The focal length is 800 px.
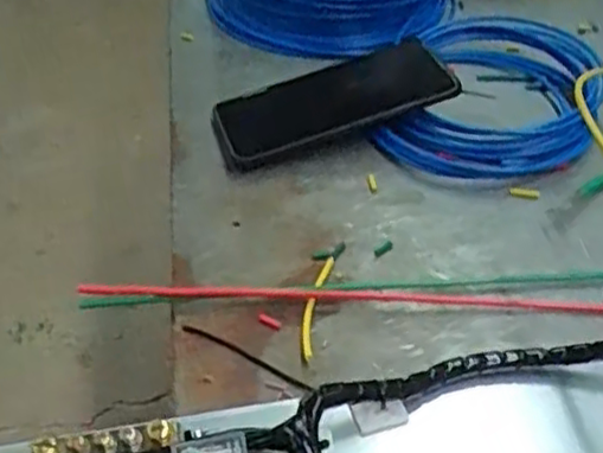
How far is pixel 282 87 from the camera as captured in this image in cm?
58.8

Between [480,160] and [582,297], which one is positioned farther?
[480,160]

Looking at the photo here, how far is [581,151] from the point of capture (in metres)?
0.537

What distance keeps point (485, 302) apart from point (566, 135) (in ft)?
0.528

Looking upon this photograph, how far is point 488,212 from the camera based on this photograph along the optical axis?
1.648ft

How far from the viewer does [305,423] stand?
13.93 inches

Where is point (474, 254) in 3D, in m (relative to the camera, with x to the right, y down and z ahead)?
(0.104, 0.017, 0.474)

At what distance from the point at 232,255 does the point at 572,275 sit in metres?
0.201

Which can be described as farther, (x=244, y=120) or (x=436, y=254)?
(x=244, y=120)

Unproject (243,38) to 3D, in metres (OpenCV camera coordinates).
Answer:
(-0.047, -0.153, 0.650)

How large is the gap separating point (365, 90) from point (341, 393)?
26.0 centimetres

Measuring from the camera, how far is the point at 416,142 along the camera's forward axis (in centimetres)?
54.2

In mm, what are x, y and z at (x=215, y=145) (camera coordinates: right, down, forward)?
(-59, -56, 550)

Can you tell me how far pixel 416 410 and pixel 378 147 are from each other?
0.204 meters

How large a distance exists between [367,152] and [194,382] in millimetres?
208

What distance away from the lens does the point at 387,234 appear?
0.490 metres

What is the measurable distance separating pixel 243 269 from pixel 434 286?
11.1 centimetres

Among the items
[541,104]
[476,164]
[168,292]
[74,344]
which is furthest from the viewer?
[74,344]

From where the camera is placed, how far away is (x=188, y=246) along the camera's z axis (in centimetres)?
47.3

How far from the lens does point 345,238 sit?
1.604ft

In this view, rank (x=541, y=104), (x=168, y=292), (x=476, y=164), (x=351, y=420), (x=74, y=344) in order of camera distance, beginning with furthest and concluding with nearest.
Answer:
(x=74, y=344)
(x=541, y=104)
(x=476, y=164)
(x=168, y=292)
(x=351, y=420)

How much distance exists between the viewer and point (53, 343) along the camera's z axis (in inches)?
46.83

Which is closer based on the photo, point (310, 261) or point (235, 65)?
point (310, 261)
